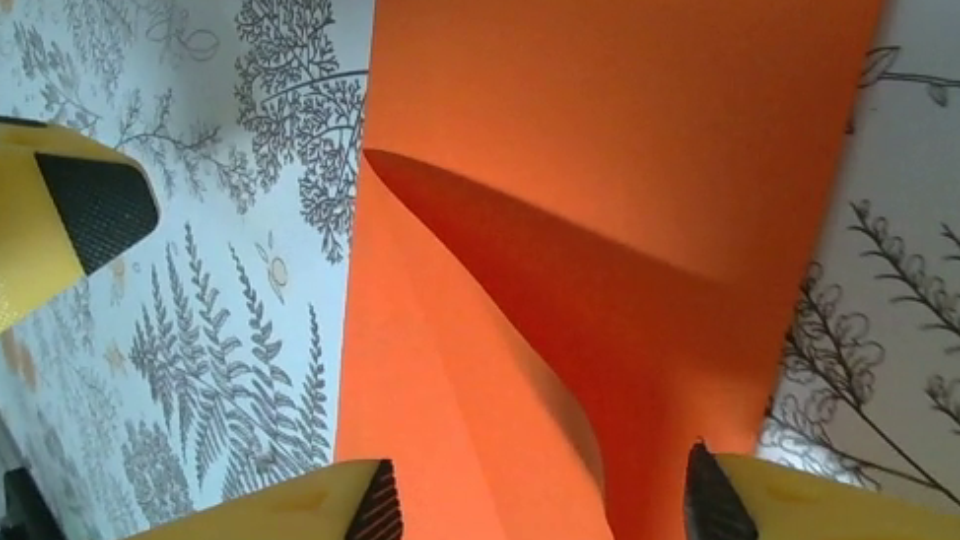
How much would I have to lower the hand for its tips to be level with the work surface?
Approx. 3.0 cm

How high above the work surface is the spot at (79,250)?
Approx. 4.4 cm

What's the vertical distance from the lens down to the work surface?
Approx. 9.3 cm

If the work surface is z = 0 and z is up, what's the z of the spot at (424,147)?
Approx. 0.0 cm

